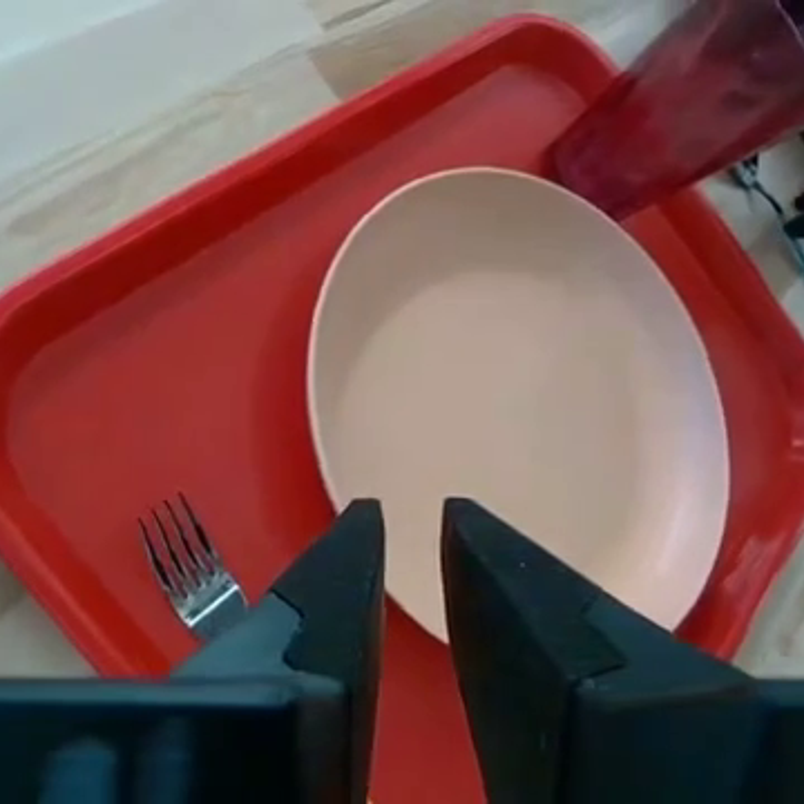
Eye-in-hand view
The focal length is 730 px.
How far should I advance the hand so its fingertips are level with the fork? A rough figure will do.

16 centimeters in the pointing direction.

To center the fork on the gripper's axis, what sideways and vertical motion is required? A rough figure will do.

You'd go 7 centimeters left and 11 centimeters down.

